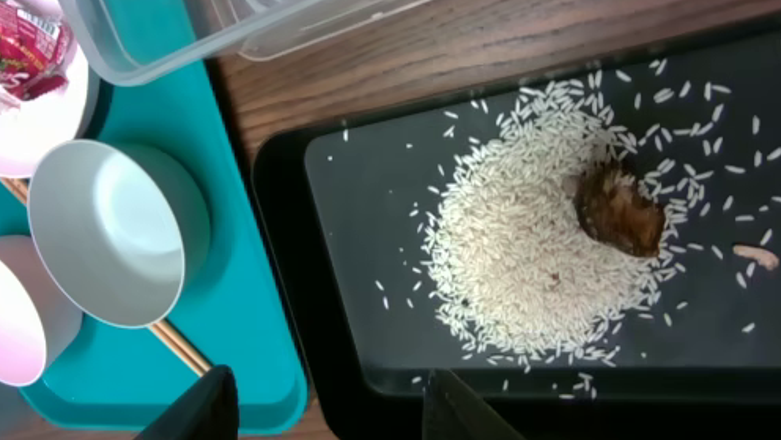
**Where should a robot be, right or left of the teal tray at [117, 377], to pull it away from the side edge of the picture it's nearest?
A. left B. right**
B.

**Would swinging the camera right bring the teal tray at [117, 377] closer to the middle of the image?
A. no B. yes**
A.

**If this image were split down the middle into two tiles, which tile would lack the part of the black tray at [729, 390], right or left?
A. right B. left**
B.

